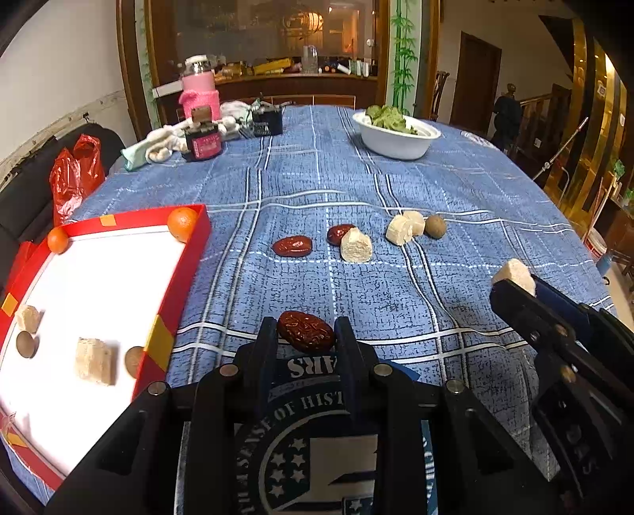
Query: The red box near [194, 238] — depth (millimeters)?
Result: about 184mm
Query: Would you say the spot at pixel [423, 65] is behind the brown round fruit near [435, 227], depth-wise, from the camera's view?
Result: yep
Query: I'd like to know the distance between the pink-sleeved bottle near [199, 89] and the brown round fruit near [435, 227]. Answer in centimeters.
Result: about 48cm
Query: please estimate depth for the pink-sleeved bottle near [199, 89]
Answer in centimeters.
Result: about 37cm
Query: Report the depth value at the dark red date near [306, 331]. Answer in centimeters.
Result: about 11cm
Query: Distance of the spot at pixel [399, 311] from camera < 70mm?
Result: nope
